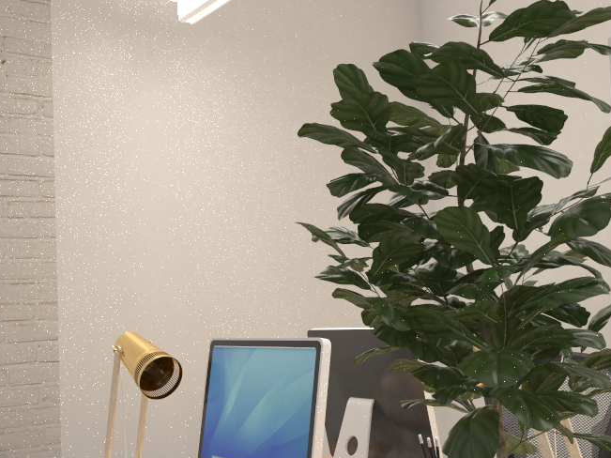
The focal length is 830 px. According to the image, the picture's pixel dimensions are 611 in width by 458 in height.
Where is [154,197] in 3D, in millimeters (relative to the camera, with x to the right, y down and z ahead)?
(-611, -127, 3338)

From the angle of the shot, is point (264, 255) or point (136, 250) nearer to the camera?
point (136, 250)

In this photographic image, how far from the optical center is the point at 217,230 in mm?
3500

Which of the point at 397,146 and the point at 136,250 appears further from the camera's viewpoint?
the point at 136,250

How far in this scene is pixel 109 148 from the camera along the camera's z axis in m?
3.24

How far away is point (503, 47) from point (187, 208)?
1677 millimetres

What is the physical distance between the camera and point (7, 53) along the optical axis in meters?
3.04

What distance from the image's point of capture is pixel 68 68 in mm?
3179

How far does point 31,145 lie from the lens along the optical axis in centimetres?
306

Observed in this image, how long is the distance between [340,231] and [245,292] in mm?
2276

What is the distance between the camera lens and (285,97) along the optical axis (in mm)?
3792

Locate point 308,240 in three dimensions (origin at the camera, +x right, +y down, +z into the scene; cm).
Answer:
(1, 5, 378)

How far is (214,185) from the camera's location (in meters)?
3.51

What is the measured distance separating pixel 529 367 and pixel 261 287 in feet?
8.99

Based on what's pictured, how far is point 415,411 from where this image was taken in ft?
7.60

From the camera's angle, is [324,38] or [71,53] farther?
[324,38]

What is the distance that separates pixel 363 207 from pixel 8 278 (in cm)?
210

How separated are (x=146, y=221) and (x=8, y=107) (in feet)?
2.24

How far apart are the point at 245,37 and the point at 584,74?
1459mm

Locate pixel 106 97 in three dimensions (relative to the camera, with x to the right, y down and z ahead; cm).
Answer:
(-79, -52, 326)

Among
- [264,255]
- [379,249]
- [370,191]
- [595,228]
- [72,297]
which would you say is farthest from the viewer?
[264,255]

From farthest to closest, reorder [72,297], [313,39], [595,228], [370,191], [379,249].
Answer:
[313,39]
[72,297]
[370,191]
[379,249]
[595,228]

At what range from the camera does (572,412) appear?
3.51 feet
